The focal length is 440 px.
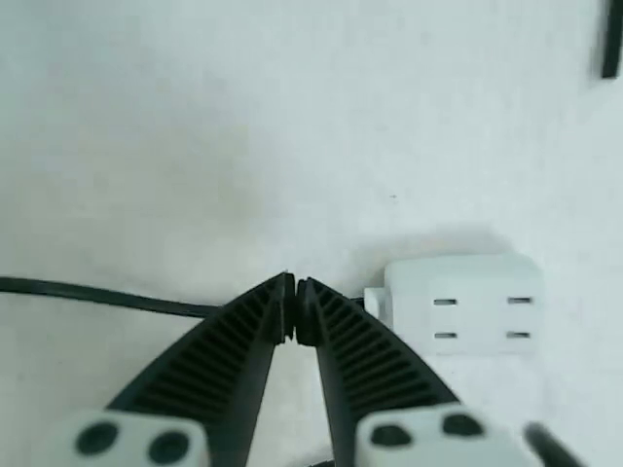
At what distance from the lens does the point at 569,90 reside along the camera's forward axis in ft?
0.452

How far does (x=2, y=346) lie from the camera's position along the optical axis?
0.576ft

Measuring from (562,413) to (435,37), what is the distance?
0.488 feet

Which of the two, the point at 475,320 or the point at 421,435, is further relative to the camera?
the point at 475,320

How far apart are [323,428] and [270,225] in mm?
88

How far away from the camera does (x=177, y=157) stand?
0.150m

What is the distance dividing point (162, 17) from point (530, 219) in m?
0.137

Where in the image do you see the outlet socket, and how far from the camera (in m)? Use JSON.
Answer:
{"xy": [462, 306], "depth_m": 0.148}

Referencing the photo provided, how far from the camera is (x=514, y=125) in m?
0.142

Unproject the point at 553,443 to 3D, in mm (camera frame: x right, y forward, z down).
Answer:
(94, 177, 85)

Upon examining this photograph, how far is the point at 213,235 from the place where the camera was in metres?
0.158

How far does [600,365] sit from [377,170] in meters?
0.114

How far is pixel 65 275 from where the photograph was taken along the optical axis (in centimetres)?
16.6

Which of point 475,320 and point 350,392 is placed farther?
point 475,320

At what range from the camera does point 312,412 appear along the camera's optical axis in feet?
0.583

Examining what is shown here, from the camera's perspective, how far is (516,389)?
0.171 m

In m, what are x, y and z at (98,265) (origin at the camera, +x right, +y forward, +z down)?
(-0.083, 0.164, 0.012)

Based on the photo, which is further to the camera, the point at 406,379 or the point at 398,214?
the point at 398,214
